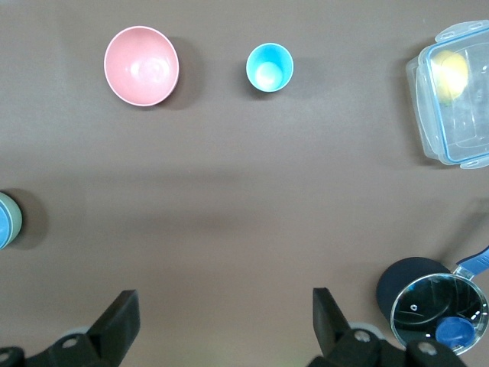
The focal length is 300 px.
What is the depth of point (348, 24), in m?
0.530
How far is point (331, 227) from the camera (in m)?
0.601
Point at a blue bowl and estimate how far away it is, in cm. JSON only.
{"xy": [270, 63], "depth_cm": 54.3}
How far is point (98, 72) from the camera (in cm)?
57.4
